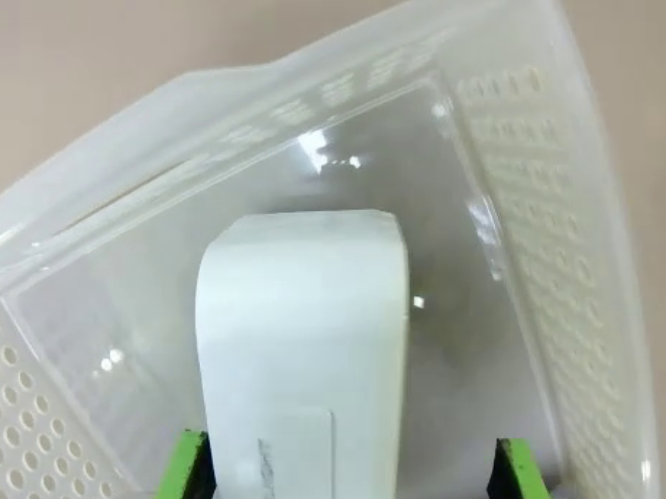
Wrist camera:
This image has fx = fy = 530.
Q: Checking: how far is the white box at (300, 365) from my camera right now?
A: I'd say 10.2 cm.
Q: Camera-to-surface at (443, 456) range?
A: Its depth is about 19.1 cm.
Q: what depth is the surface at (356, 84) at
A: Roughly 16.3 cm.
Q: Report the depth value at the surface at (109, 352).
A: Around 18.5 cm.
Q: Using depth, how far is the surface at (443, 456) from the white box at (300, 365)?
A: I'd say 11.7 cm.
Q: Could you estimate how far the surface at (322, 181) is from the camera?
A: 17.2 cm, roughly.
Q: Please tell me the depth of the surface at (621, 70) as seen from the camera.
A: Maybe 15.4 cm.
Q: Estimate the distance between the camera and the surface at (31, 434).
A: Somewhere near 16.2 cm.
